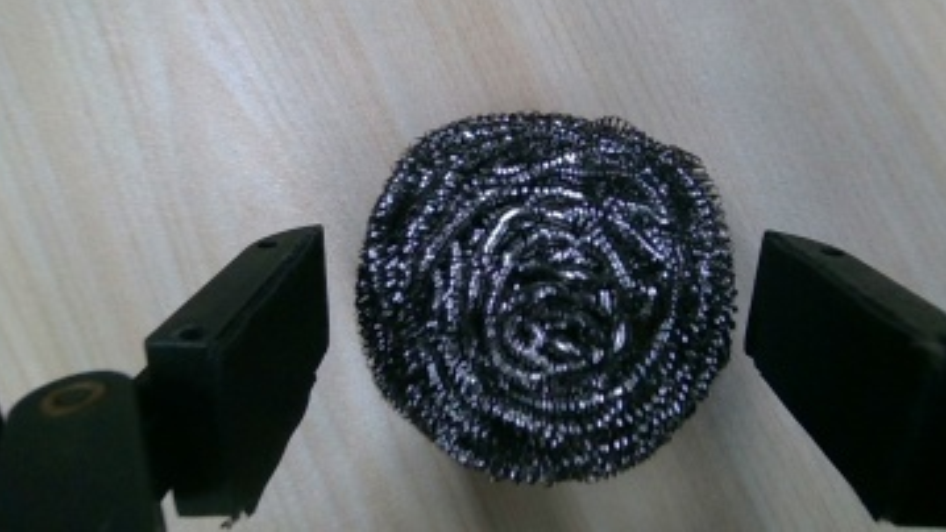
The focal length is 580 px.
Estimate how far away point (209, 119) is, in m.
0.123
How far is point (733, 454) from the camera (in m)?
0.117
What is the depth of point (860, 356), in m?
0.070
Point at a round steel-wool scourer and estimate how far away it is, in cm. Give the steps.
Location: (546, 272)
Edge pixels: (359, 297), (733, 297)
Span in the image = 733 − 359 = 374 px
Actual span ≈ 5.7 cm
Depth = focal length × actual span ÷ span in the image = 580 × 5.7 ÷ 374 = 8.8 cm
